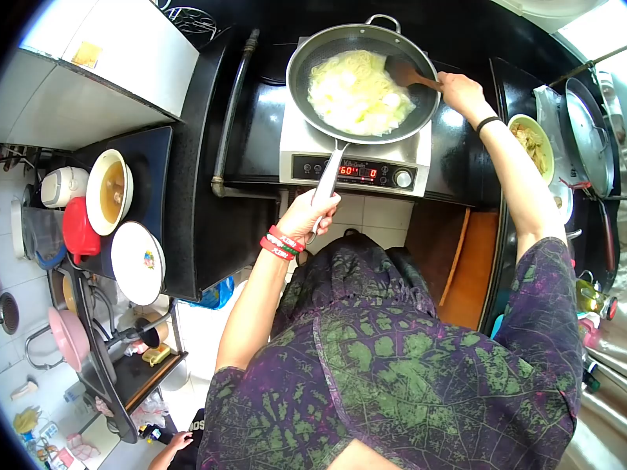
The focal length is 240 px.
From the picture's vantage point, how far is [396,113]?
485 mm

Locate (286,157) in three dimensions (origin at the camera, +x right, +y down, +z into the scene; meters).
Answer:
(-0.065, -0.177, 0.536)

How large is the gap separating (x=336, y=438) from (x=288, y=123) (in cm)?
57.4

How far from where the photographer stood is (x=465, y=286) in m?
0.631

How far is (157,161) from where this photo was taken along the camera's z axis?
0.489 m

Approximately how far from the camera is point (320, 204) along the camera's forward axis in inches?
15.89

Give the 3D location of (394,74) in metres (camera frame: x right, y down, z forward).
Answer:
(0.186, -0.391, 0.464)

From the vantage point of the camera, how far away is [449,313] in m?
0.661

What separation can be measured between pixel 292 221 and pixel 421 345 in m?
0.254

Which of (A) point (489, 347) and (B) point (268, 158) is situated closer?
(A) point (489, 347)

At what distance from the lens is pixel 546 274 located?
16.5 cm

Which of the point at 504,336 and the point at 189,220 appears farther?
the point at 189,220

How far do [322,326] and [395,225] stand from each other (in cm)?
116.3

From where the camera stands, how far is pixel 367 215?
131.7 centimetres

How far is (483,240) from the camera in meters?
0.589

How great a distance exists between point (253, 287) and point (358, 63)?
0.559 m

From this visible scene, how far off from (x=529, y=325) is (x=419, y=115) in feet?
1.595

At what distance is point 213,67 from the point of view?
48.9cm

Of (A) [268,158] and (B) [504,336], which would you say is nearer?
(B) [504,336]

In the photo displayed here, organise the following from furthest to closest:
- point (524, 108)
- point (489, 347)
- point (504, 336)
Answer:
point (524, 108) → point (504, 336) → point (489, 347)

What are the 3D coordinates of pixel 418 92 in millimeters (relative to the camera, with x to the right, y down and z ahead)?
(236, -339, 454)

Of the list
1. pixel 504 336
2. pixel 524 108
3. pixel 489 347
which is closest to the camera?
pixel 489 347

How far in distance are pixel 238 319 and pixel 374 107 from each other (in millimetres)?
513
